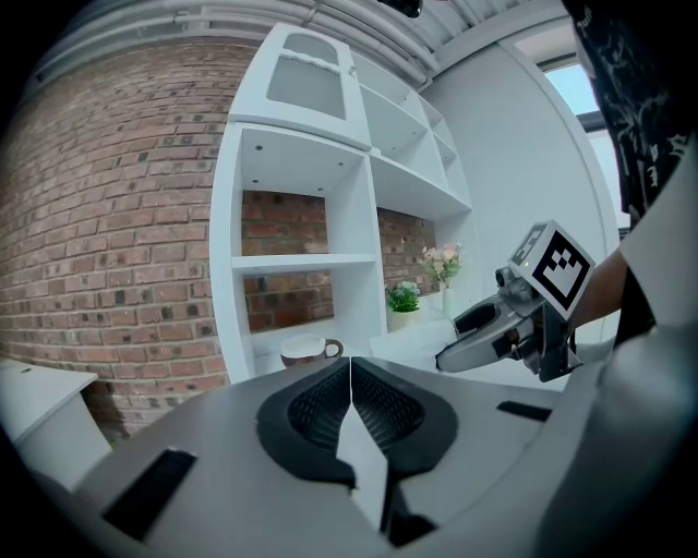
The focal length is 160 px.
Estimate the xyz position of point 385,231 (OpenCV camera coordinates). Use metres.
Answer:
(0.179, -0.234, 0.791)

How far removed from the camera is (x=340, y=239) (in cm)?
44.1

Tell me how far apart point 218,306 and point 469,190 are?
107.0cm

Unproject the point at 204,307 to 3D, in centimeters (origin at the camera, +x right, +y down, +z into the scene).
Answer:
(-43.1, 8.7, 39.4)

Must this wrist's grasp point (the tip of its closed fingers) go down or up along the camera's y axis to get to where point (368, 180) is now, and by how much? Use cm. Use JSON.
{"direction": "up", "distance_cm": 26.8}

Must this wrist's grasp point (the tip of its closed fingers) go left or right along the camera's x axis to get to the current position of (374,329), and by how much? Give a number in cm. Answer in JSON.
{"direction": "right", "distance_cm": 4.8}

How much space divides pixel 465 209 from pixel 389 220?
394mm

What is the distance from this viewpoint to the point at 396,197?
0.585m

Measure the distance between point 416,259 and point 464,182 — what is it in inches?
19.90

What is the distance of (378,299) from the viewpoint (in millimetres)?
333

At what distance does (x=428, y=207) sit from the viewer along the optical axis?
0.689m

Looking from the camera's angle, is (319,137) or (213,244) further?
(319,137)

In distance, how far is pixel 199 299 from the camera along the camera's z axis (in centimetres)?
38.6

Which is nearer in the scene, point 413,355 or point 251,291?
point 413,355

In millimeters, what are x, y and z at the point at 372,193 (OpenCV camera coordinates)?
(50, -185, 331)

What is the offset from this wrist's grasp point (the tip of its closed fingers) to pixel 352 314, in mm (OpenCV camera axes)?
(1, 41, 315)

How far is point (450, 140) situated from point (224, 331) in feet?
4.099

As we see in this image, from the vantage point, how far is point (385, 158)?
1.201 ft

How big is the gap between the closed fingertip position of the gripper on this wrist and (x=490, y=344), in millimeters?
125

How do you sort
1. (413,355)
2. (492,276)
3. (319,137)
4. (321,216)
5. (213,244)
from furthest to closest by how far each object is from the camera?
1. (492,276)
2. (321,216)
3. (319,137)
4. (213,244)
5. (413,355)

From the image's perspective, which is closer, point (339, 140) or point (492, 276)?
point (339, 140)

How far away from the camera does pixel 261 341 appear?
40.6 cm

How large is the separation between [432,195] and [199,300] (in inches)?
34.53

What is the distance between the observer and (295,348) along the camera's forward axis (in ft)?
1.021

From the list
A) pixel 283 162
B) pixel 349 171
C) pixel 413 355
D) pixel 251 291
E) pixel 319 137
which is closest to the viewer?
pixel 413 355

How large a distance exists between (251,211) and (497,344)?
64.1 centimetres

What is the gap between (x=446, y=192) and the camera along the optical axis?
1.753 ft
